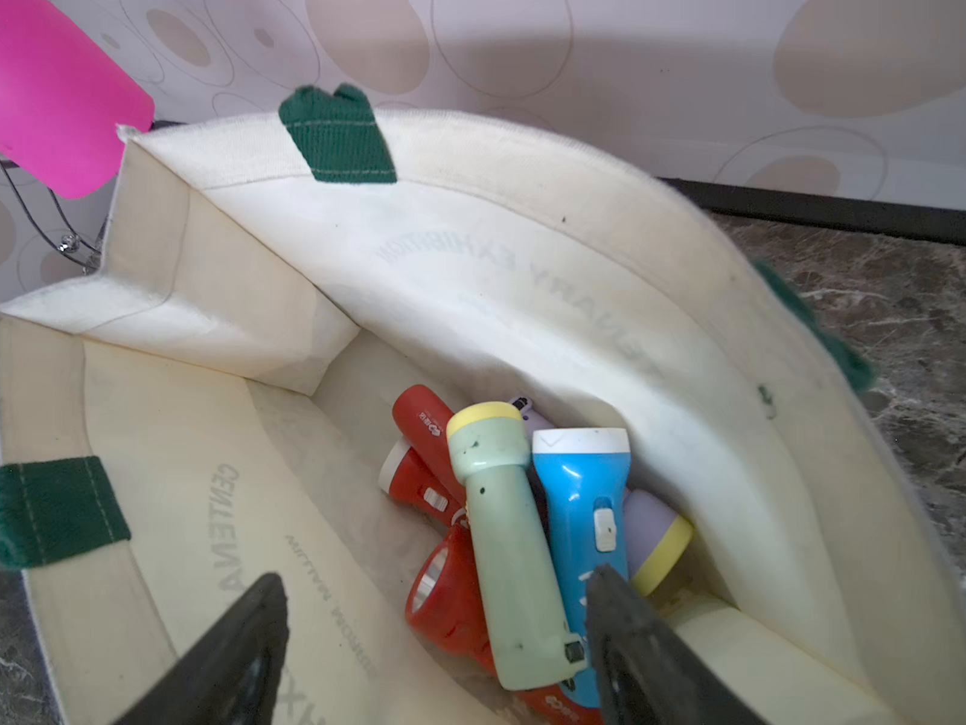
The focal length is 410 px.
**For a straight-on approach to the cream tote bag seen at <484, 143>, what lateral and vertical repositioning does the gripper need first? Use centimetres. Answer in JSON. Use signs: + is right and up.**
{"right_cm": 1.5, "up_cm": 8.8}

